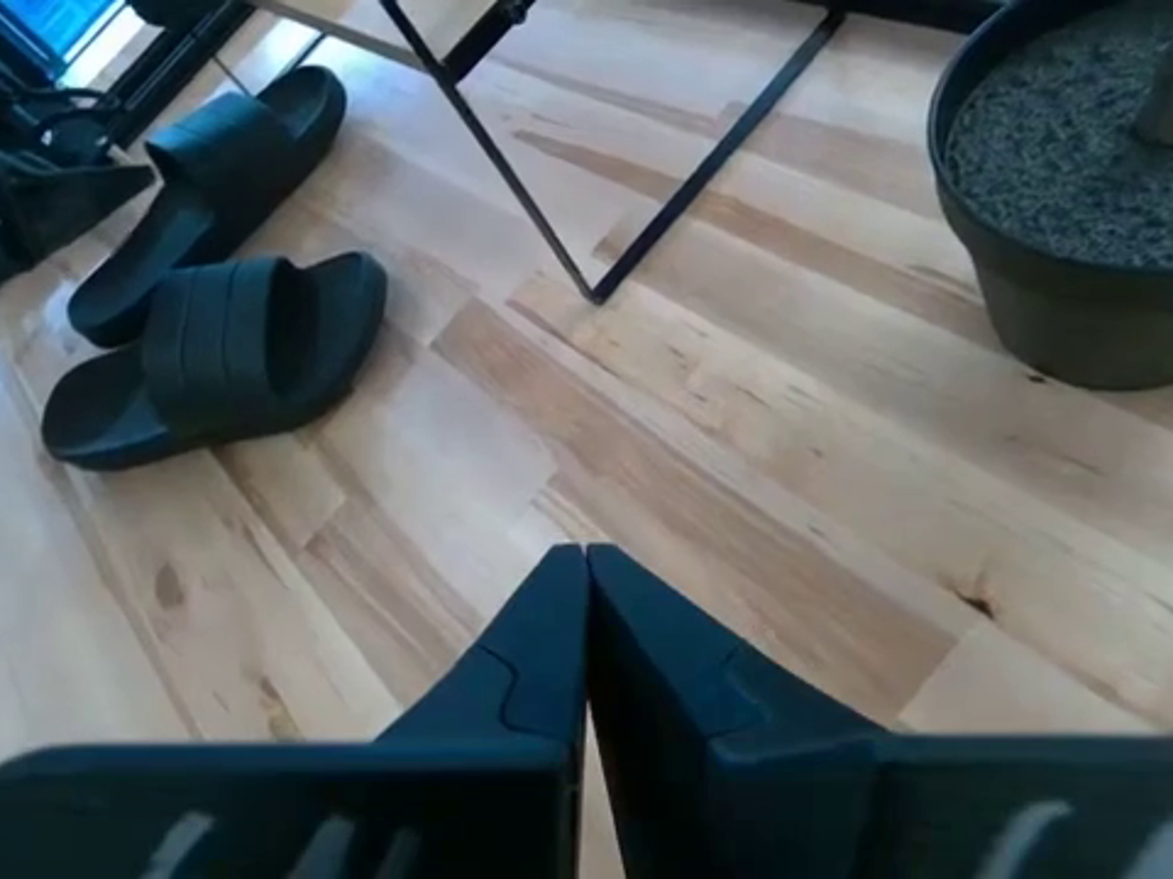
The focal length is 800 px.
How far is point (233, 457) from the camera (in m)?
0.467
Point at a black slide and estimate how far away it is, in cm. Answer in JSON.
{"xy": [238, 369], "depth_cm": 42.8}
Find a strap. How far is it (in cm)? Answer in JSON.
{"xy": [216, 301], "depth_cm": 44.0}
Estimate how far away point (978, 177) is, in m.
0.234
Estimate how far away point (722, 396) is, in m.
0.347
